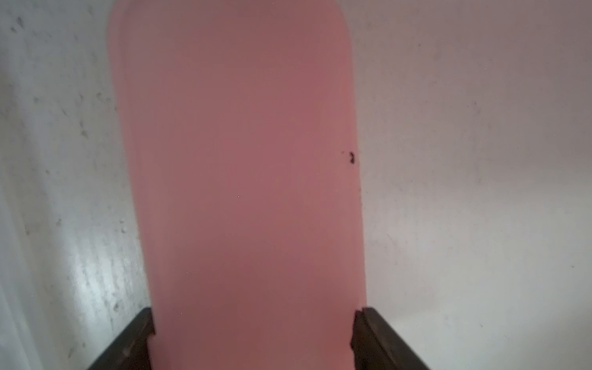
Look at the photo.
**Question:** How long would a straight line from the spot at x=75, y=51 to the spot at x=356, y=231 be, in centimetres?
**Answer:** Straight line: 12.4 cm.

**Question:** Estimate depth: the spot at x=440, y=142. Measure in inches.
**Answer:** It's roughly 5.2 in from the lens.

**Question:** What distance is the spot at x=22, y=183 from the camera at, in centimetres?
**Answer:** I'd estimate 8.0 cm.

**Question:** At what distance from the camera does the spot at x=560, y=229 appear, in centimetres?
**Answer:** It's roughly 16.4 cm from the lens.

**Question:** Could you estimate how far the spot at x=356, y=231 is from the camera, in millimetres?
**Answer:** It's 121 mm away.

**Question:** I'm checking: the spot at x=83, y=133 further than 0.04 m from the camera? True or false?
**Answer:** true

